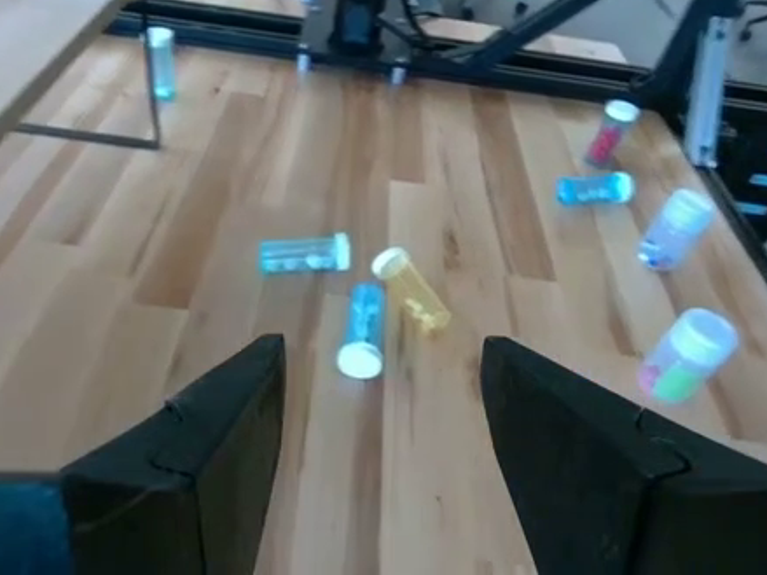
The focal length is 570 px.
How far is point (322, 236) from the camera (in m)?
0.441
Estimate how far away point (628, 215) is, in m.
0.506
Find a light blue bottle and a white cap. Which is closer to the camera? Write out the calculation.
Light blue bottle: pixel (294, 254), depth ~ 40.5 cm
White cap: pixel (360, 357), depth ~ 34.5 cm
Compare the depths: 34.5 < 40.5
Answer: white cap
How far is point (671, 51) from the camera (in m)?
0.613
